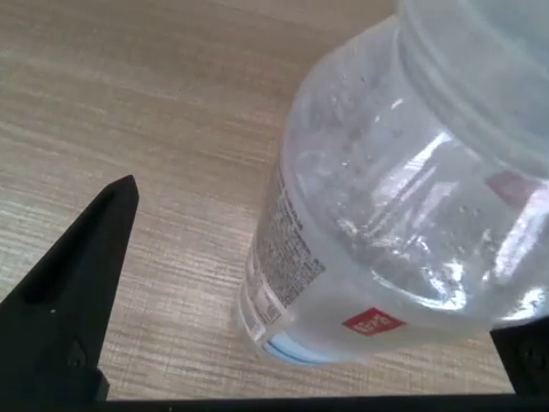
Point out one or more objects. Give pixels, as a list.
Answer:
- bottle (404, 218)

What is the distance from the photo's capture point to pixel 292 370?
0.20 metres

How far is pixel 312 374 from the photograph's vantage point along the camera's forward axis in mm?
205

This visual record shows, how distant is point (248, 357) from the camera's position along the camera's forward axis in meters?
0.20

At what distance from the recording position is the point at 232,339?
7.83 inches
